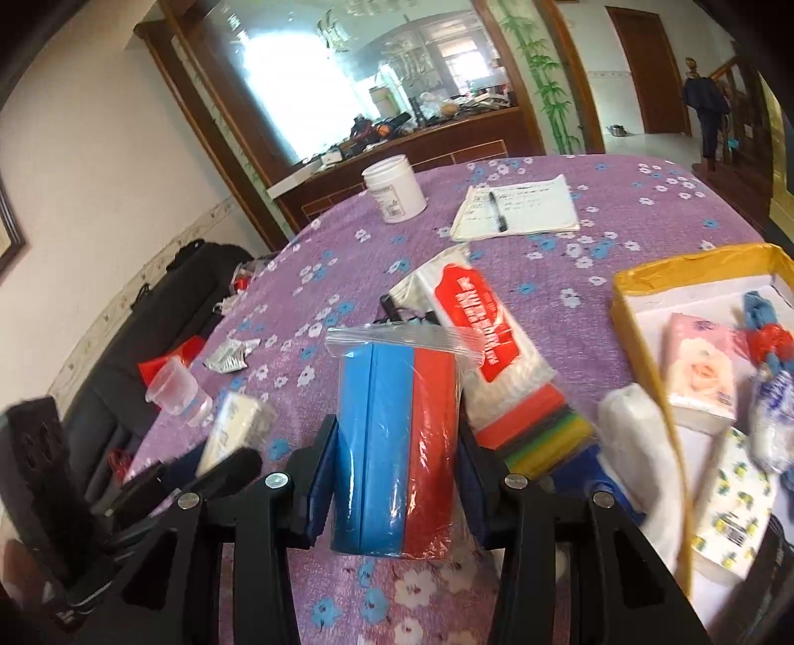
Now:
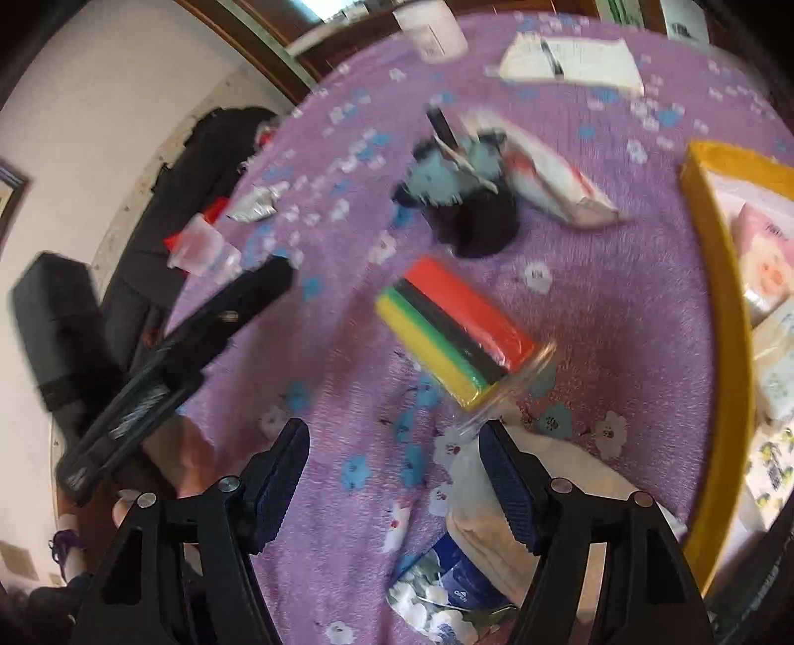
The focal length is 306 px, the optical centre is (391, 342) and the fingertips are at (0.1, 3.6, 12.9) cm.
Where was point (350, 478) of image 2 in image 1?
[319, 617]
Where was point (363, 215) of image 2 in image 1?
[326, 382]
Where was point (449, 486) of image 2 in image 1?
[413, 621]
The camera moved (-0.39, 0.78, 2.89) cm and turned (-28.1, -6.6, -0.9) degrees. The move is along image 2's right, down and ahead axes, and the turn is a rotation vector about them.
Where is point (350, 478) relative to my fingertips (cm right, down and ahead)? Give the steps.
In image 1: (319, 617)
Lens distortion: too large to triangulate
Estimated depth ≈ 16.8 cm
Right of the camera ≈ -2.5 cm
Down from the camera ≈ 8.1 cm
Offset = (right, down, depth) − fingertips = (-2.5, 8.1, 16.8) − (0.1, 3.6, 12.9) = (-2.6, 4.5, 3.9) cm
Between the fingers? no
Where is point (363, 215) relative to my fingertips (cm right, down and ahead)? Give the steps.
In image 1: (326, 382)
Lens distortion: too large to triangulate
Estimated depth ≈ 24.9 cm
Right of the camera ≈ -2.5 cm
Down from the camera ≈ -11.1 cm
Offset = (right, down, depth) − fingertips = (-2.5, -11.1, 24.9) − (0.1, 3.6, 12.9) = (-2.6, -14.7, 12.0) cm
Between the fingers? no
